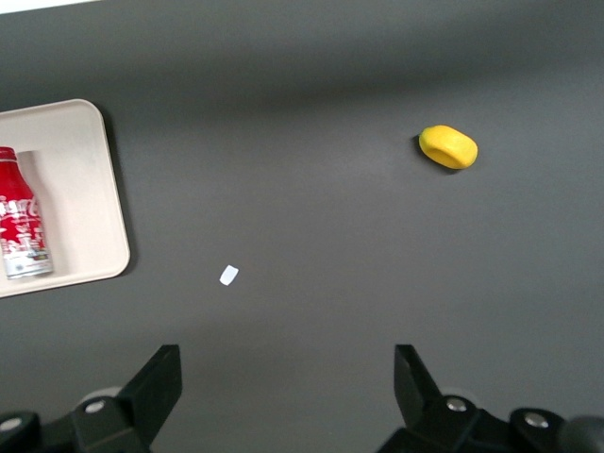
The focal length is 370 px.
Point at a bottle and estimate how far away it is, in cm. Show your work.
Location: (25, 255)
Edge pixels: (6, 146), (30, 274)
Span in pixels = sqrt((30 - 6)^2 + (274 - 146)^2) = 130 px
Physical span: about 18.8 cm
Distance from the camera = focal length * physical span / span in pixels = 370 * 18.8 / 130 = 53.5 cm
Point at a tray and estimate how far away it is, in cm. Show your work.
Location: (58, 139)
Edge pixels: (34, 106), (66, 284)
Span in pixels = sqrt((66 - 34)^2 + (284 - 106)^2) = 181 px
Physical span: about 27.0 cm
Distance from the camera = focal length * physical span / span in pixels = 370 * 27.0 / 181 = 55.2 cm
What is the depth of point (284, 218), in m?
0.55
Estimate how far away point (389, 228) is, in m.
0.55
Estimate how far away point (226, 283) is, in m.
0.55
